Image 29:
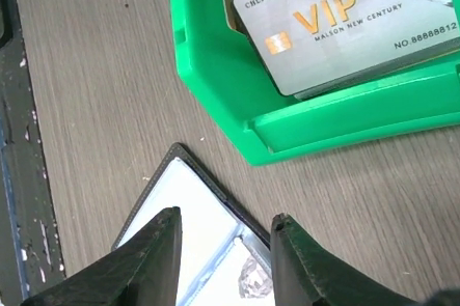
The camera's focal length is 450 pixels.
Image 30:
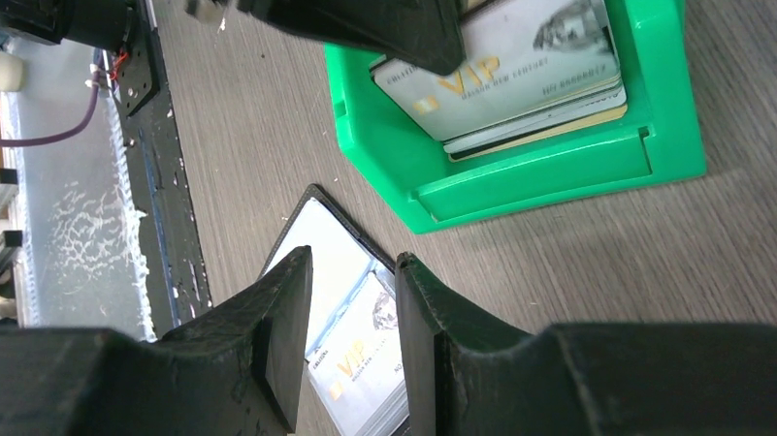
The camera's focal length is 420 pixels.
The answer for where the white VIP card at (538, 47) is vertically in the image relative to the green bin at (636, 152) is up.
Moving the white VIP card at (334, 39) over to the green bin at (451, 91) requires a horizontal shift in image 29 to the right.
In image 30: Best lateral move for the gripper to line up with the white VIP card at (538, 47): right.
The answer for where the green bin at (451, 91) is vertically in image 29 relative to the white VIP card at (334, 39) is down.
